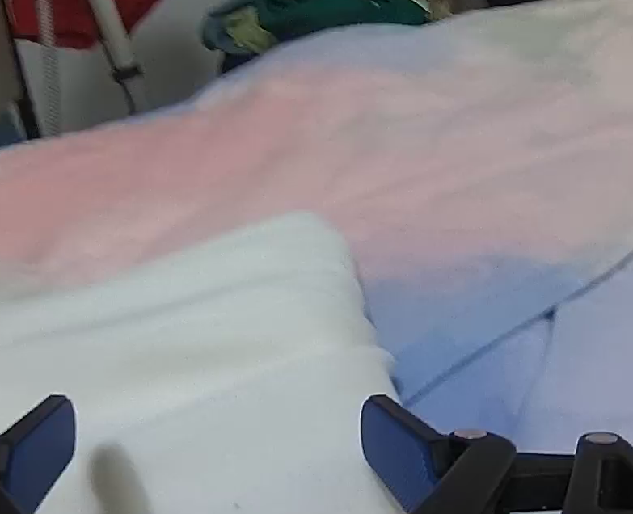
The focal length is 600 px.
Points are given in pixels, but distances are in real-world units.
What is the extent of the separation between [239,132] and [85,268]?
19.2 centimetres

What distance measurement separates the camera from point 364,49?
59.3 cm

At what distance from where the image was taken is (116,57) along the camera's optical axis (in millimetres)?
1150

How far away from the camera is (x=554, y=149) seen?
0.420 metres

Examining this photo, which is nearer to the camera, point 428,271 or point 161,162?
point 428,271

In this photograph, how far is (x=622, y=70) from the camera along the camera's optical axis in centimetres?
49.9

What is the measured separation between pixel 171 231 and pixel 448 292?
226mm

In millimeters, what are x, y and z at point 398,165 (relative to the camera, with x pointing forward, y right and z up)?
(439, 61, 67)

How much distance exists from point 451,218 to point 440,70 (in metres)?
0.234

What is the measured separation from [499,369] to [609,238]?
0.128 m

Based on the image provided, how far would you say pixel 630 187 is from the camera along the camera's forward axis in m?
0.364

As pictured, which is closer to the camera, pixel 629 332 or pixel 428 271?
pixel 629 332

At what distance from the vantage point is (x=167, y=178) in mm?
512

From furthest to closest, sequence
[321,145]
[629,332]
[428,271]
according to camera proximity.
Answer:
[321,145]
[428,271]
[629,332]

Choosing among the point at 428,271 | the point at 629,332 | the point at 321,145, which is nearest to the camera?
the point at 629,332

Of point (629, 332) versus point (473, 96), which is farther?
point (473, 96)

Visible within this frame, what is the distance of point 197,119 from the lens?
58.0 centimetres

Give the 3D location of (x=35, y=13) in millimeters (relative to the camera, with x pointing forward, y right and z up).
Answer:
(1245, -654, 598)

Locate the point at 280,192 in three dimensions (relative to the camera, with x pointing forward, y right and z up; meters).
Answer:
(0.447, -0.026, 0.048)

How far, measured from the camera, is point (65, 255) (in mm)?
460

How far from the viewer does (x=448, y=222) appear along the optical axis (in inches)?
14.65

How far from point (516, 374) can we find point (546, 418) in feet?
0.100

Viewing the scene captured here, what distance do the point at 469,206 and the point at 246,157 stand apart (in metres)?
0.207
